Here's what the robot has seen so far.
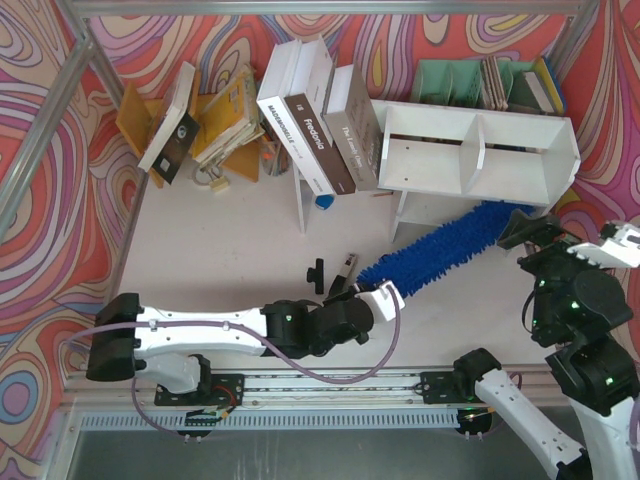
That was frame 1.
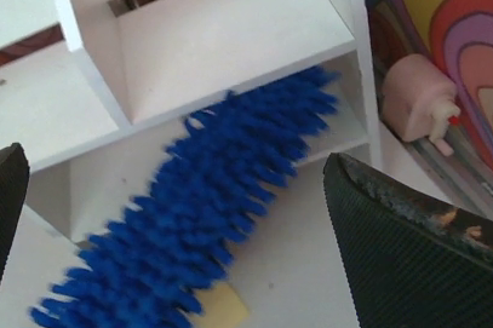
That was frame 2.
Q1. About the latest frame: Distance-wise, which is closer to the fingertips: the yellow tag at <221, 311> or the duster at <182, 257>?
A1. The duster

